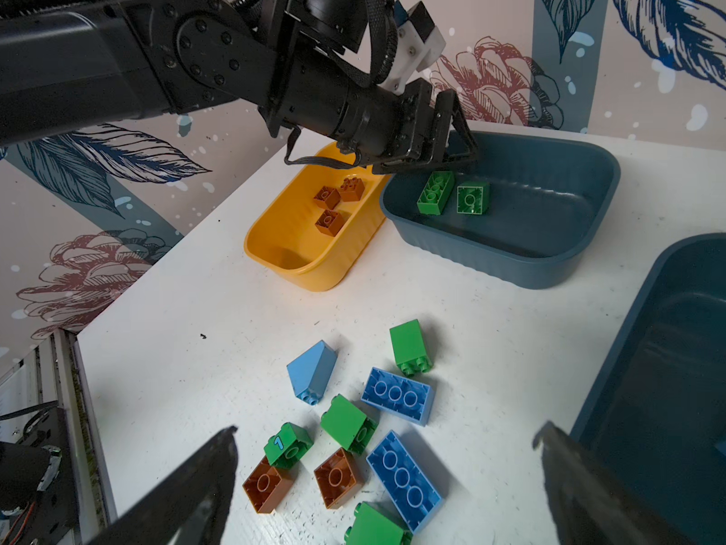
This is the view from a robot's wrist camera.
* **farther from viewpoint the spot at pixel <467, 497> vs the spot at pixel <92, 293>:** The spot at pixel <92, 293>
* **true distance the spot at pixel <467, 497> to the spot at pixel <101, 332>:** 653mm
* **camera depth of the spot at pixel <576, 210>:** 337mm
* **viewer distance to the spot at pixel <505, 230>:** 362mm
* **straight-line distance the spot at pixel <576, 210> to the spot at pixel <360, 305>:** 281mm
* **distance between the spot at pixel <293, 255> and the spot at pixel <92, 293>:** 478mm
